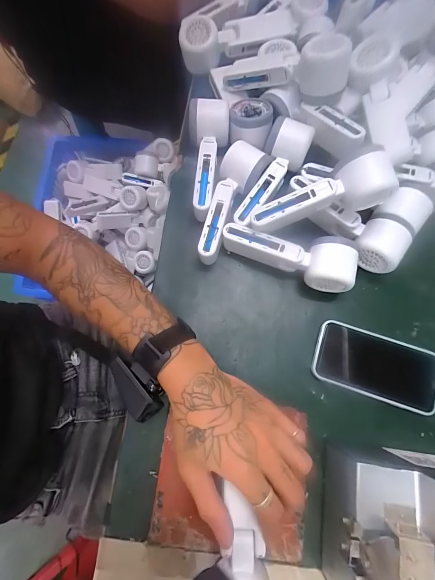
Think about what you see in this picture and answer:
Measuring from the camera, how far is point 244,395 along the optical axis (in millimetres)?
275

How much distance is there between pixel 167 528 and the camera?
27.0 cm

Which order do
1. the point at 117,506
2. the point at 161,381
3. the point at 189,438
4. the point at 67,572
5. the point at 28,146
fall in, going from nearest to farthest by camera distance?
the point at 189,438 → the point at 161,381 → the point at 117,506 → the point at 67,572 → the point at 28,146

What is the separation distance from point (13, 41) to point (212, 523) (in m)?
1.002

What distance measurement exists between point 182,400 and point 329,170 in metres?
0.330

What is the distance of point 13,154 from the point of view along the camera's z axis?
120.9 centimetres

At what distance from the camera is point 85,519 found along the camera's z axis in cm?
43.3

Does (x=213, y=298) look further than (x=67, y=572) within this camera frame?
No

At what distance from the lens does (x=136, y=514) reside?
0.307 metres

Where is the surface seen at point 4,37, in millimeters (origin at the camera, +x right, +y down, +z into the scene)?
(-503, -594, 677)

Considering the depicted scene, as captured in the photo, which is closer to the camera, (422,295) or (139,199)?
(422,295)

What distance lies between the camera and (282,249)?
344 millimetres

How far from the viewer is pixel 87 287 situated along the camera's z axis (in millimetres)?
306

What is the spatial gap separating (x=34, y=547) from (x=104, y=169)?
1.128 metres

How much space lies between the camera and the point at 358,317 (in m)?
0.371

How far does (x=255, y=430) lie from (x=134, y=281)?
0.200m

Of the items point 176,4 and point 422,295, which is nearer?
point 422,295

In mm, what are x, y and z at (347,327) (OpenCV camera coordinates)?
(162, 46, 357)

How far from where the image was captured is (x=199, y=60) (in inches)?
17.39

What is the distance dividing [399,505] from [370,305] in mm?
213

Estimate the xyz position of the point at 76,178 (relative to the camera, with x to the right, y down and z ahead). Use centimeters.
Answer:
(-37.4, -29.4, 76.2)

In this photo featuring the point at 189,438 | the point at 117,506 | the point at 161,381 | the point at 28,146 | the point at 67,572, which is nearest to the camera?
the point at 189,438

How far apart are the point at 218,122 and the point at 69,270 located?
27.9 centimetres
